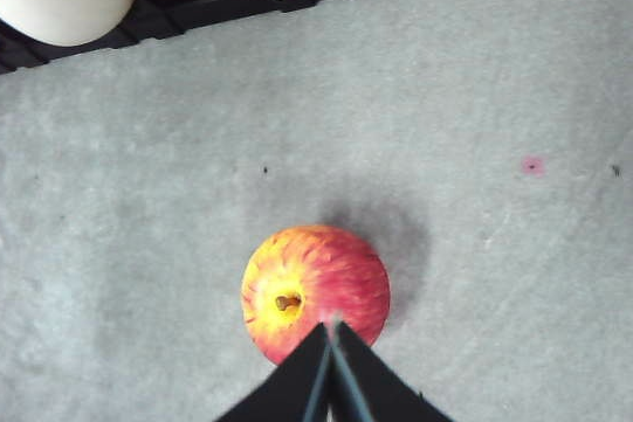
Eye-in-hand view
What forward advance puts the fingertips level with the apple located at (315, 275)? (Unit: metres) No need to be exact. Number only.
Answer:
0.11
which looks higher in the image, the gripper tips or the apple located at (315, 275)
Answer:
the apple located at (315, 275)
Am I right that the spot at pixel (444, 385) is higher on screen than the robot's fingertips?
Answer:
no
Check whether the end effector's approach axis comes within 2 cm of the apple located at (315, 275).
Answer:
no
